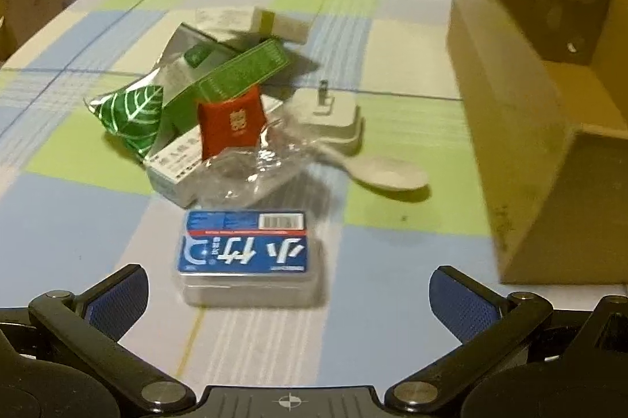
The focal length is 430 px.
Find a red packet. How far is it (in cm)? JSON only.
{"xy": [234, 122], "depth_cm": 30.7}
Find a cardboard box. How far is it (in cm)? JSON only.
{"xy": [611, 143], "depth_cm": 16.5}
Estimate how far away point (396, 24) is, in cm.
53.1
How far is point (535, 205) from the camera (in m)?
0.210
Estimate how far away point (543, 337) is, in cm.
7.5
